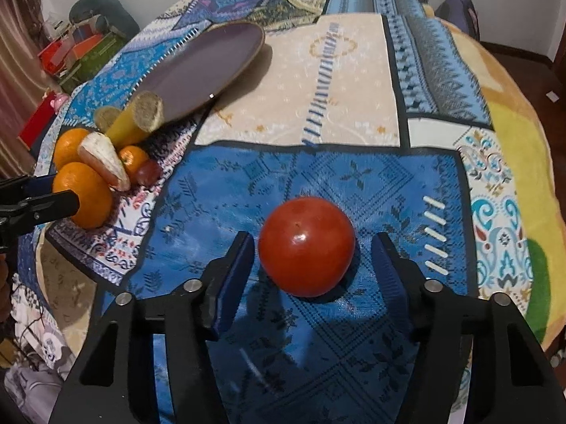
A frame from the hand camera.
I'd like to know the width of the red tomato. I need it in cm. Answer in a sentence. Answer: I'd estimate 4.6cm.
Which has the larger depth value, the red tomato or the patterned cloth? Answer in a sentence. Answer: That would be the patterned cloth.
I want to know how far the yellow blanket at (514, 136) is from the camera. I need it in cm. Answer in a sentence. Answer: It's roughly 16.2cm from the lens.
